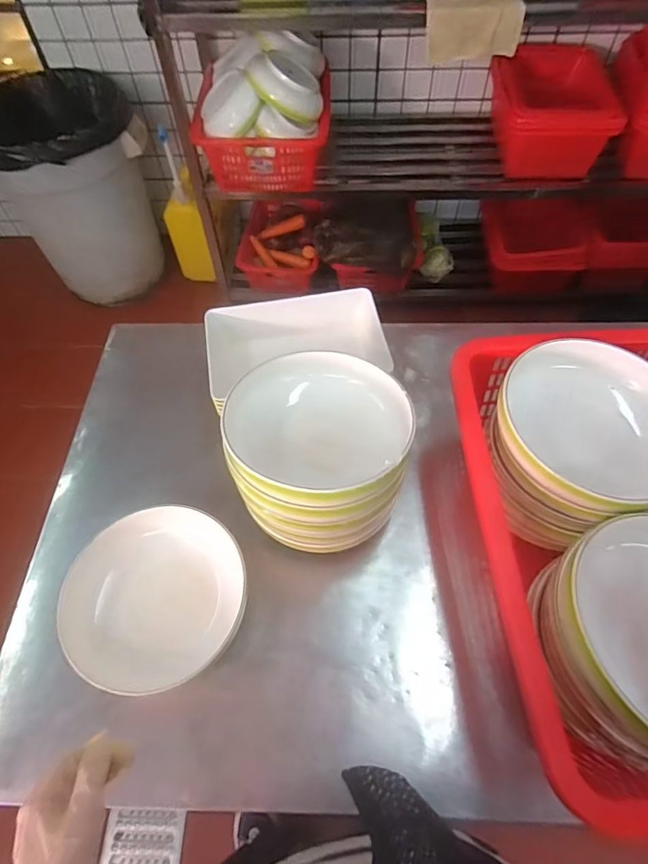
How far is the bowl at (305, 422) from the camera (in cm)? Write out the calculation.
Edges: (220, 422), (414, 422)
True size ~ 25.2 cm
Apparent size = 414 - 220 = 194 px
Focal length ~ 490 px
Distance from the camera = focal length * true size / apparent size = 490 * 25.2 / 194 = 63.6 cm
